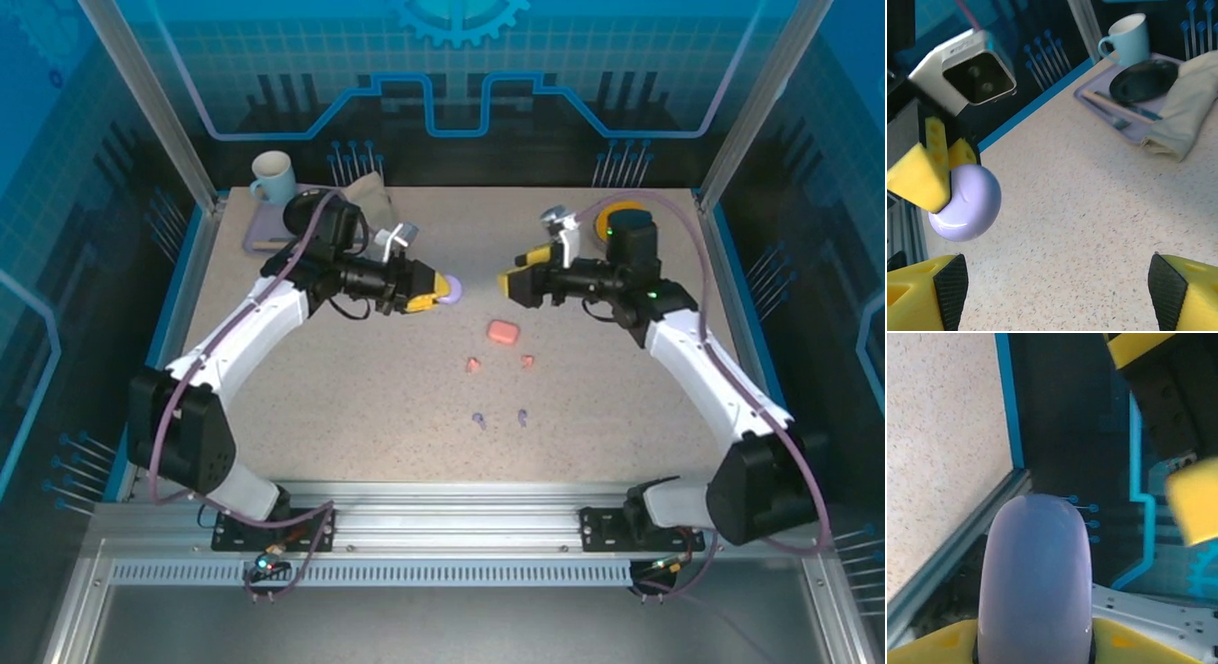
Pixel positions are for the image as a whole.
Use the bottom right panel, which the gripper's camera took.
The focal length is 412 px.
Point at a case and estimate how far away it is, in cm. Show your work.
Position in the image: (1036, 601)
Opposite edges: (978, 619), (1092, 619)
Apparent size = 1092 − 978 = 114 px
Actual size ≈ 2.0 cm
Depth = focal length × actual size / apparent size = 412 × 2.0 / 114 = 7.2 cm
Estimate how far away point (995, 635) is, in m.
0.067
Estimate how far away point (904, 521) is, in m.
0.461
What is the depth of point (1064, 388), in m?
0.717
